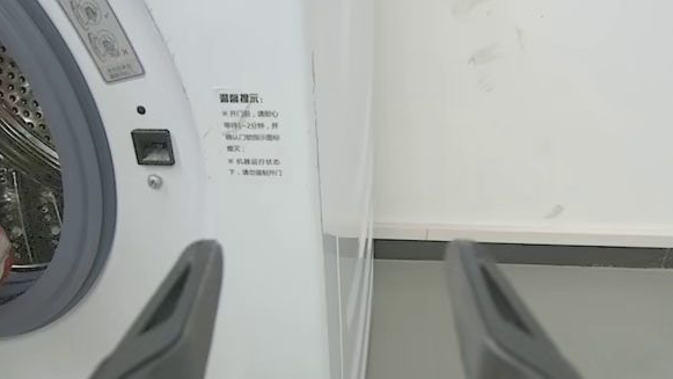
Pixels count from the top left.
The point at (136, 44) — depth?
Answer:
30.0 centimeters.
When you look at this picture and think about how far things are from the camera, which would you say is nearer, the grey warning label @ (81, 5) or the point at (672, 278)?
Answer:
The grey warning label @ (81, 5).
Please tell me the depth of the point at (575, 70) as seen from the camera.
Answer:
85.3 centimeters.
Which is further off, the point at (167, 157) or the point at (392, 169)?
Answer:
The point at (392, 169).
What is the depth value of the point at (234, 124)?
Answer:
29.4 centimeters.
